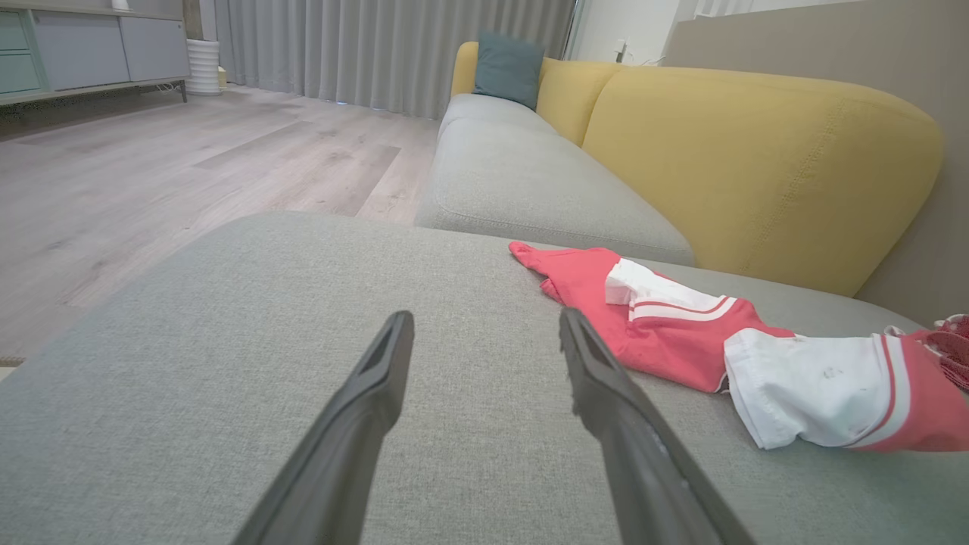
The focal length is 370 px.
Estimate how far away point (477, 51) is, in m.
2.513
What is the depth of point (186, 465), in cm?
18.8
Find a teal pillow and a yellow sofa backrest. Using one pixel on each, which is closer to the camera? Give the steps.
Teal pillow: at (509, 57), depth ≈ 248.4 cm
Yellow sofa backrest: at (782, 163), depth ≈ 62.4 cm
Comparison: 62.4 < 248.4
Answer: yellow sofa backrest
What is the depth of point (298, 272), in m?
0.342
